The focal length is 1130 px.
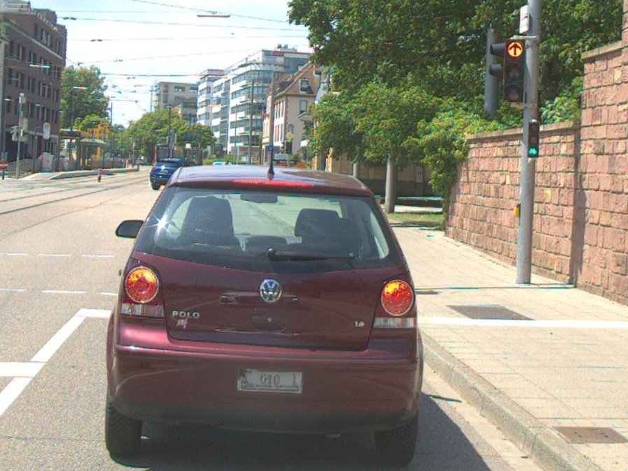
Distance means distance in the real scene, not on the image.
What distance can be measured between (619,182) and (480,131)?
8.99 meters

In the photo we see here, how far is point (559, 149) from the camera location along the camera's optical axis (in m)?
16.2

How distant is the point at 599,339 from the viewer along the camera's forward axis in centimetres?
996

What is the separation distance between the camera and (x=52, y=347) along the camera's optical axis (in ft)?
29.0

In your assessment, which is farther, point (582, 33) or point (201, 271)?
point (582, 33)

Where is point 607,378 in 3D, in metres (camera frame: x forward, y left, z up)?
(7.99, -2.02, -0.94)

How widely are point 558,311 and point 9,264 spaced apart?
7.49 meters

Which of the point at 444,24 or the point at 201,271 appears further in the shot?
the point at 444,24

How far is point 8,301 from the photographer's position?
11.3 m

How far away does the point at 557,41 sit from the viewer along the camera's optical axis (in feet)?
73.2

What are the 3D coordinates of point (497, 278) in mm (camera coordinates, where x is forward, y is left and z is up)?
(15888, -2551, -569)

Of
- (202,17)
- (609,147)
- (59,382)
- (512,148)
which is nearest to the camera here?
(59,382)

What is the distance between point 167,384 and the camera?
538cm

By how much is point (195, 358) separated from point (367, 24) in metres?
21.7

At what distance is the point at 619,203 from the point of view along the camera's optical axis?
13.5m

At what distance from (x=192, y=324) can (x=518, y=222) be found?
13.5 m

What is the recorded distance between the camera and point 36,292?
1235cm

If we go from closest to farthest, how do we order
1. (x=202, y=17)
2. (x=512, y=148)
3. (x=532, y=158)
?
(x=532, y=158) → (x=512, y=148) → (x=202, y=17)

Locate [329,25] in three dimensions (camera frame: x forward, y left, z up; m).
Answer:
(28.42, -0.39, 5.09)

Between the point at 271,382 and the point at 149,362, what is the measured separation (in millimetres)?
588

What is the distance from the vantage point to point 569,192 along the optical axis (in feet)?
51.6

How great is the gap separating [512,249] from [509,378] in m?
10.8

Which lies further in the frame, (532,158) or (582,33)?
(582,33)
